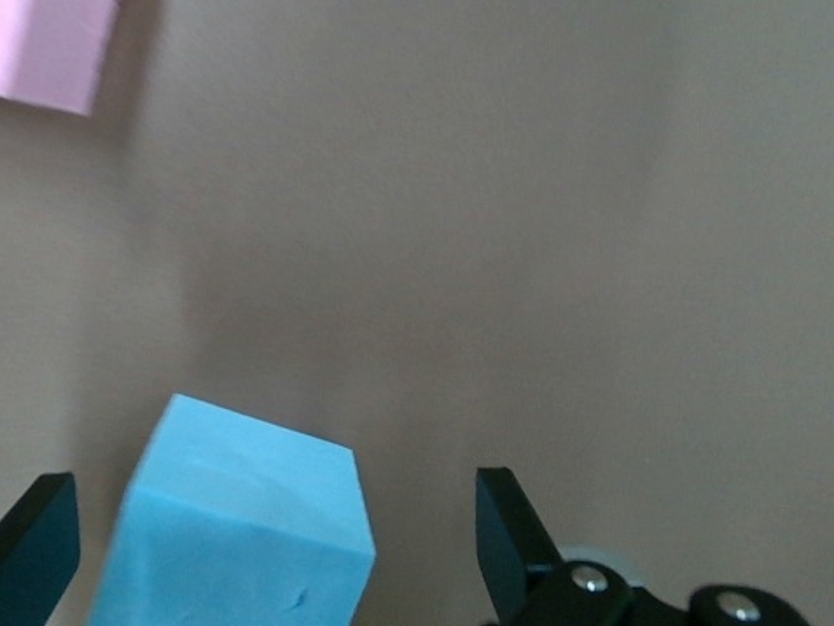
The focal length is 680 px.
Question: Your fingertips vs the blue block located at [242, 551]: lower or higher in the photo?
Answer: higher

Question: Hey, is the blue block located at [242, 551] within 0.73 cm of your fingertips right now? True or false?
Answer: false

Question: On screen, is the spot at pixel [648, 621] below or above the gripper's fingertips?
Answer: below

